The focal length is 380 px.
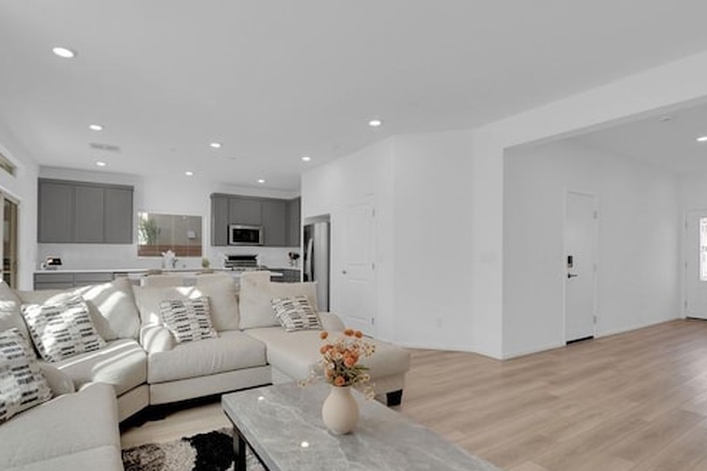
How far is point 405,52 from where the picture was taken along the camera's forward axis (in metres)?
2.79

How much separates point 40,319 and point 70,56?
189 centimetres

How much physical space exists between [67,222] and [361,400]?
603cm

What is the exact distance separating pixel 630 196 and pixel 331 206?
454cm

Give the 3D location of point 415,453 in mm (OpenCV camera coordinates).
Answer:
(226, 812, 1372)

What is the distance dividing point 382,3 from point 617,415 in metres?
3.22

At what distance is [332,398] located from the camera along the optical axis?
4.96ft

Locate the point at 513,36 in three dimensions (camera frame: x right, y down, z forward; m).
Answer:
(1.04, -1.30, 2.65)

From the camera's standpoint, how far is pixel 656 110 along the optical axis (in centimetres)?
317

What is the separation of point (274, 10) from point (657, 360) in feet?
16.8

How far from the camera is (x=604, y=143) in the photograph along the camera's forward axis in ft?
17.2

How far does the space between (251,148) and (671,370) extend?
539 cm

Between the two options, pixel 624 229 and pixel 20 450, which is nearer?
pixel 20 450

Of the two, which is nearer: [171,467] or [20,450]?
[20,450]

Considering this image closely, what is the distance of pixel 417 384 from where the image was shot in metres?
3.33

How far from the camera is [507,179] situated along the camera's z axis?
4.34m

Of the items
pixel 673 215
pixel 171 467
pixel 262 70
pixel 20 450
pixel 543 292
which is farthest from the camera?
pixel 673 215

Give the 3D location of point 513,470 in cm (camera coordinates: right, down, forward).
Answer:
(86, 128, 204)

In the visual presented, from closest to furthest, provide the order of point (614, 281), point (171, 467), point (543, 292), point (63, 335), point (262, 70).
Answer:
point (171, 467) → point (63, 335) → point (262, 70) → point (543, 292) → point (614, 281)

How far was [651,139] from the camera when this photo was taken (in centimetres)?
507

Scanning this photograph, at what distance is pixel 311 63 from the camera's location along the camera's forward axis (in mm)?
2903

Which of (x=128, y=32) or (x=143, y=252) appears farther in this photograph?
(x=143, y=252)

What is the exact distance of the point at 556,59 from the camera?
2967mm
